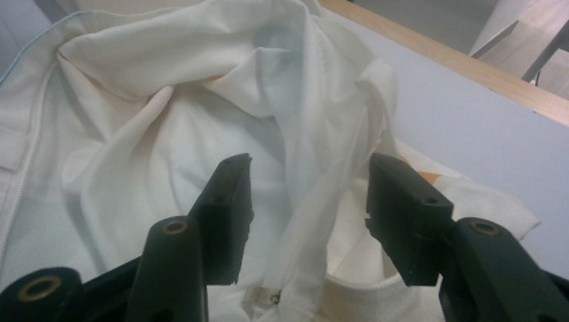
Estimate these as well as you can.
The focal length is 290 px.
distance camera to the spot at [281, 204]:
205mm.
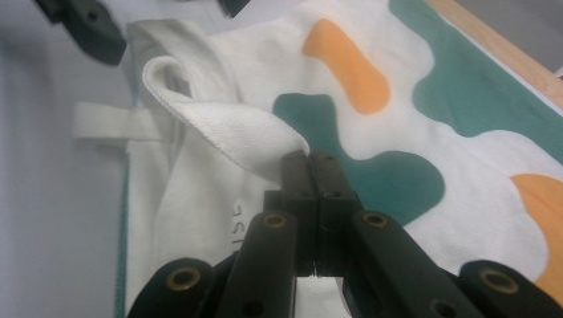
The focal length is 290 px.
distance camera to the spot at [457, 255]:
155mm.
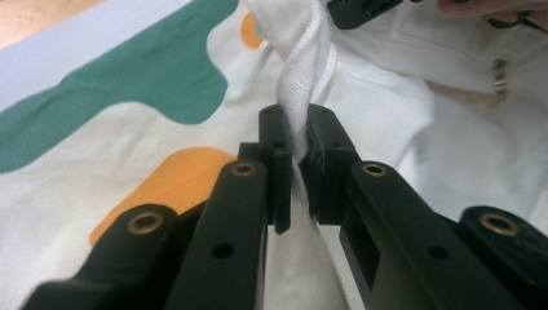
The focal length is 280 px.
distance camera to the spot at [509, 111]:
209mm.
